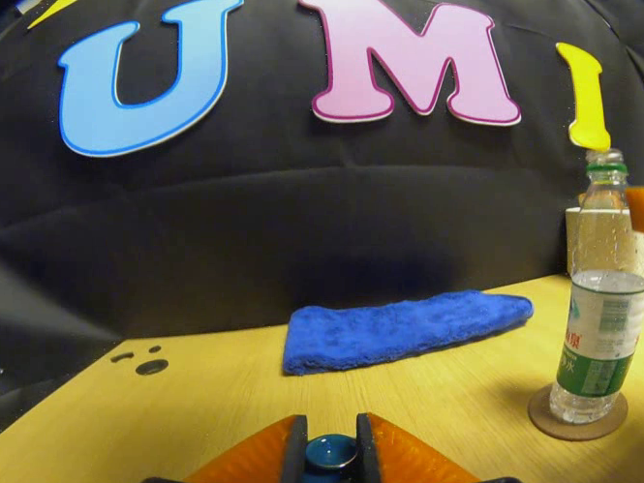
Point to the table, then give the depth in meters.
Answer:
(169, 414), 0.242 meters

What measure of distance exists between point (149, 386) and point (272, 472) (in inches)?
13.04

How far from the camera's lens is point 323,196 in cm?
41.1

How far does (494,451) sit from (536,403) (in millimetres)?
71

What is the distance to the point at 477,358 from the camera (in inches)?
11.24

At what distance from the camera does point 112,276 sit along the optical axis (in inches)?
16.68

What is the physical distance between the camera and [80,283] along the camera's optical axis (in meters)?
0.417

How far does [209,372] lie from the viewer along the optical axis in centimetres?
35.1

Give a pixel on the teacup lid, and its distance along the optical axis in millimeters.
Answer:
(332,451), 103 millimeters

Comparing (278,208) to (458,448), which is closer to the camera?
(458,448)

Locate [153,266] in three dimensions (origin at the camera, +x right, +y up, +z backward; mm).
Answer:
(-263, -39, -427)

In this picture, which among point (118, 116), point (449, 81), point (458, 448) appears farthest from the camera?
point (449, 81)

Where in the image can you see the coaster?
(588, 431)

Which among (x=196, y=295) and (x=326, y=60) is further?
(x=196, y=295)

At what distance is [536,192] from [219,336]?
0.615m

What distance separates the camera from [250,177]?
1.292ft

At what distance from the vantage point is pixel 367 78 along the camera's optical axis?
364mm

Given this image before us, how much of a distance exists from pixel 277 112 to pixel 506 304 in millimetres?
415

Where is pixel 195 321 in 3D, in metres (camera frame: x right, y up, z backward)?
(-0.218, -0.151, -0.475)

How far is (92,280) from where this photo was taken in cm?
41.9
